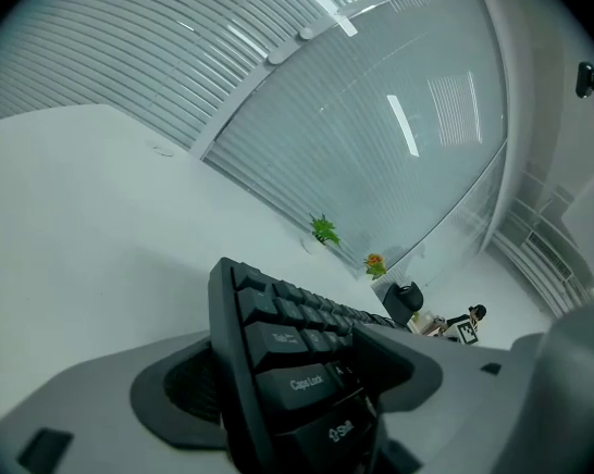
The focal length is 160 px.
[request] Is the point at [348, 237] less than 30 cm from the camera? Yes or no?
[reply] No
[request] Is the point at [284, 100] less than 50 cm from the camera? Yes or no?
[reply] Yes
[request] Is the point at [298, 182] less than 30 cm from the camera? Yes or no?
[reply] No
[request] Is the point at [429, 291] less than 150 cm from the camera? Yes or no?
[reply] No
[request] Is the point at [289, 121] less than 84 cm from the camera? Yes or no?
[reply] Yes
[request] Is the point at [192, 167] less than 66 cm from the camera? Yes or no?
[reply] Yes
